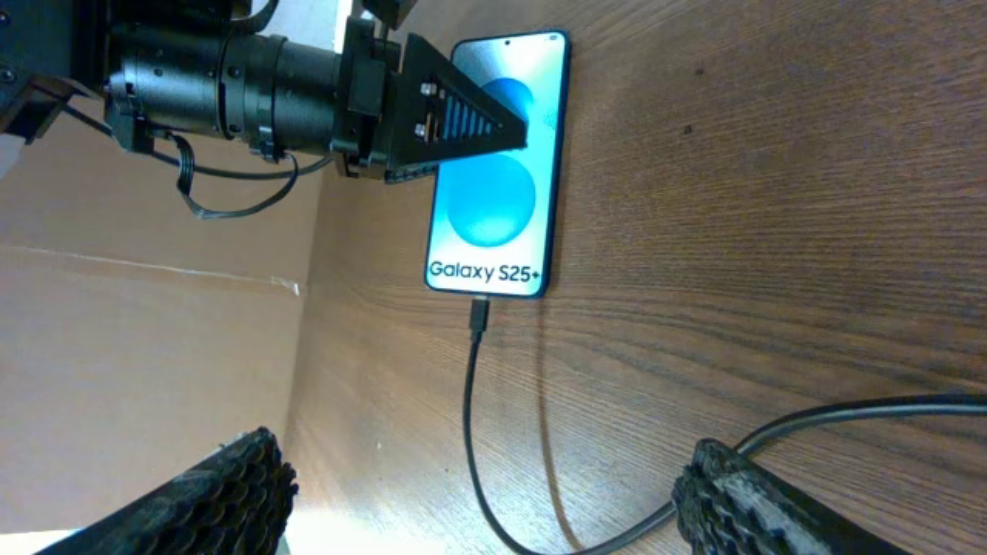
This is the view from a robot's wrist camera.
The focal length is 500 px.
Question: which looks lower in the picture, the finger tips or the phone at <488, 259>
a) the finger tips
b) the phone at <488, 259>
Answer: a

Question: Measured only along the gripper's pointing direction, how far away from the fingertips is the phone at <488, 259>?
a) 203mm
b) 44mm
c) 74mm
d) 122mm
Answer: a

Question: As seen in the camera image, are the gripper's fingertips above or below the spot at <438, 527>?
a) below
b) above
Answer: b

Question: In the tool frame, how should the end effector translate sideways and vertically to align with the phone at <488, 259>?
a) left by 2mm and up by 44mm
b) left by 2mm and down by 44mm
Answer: b

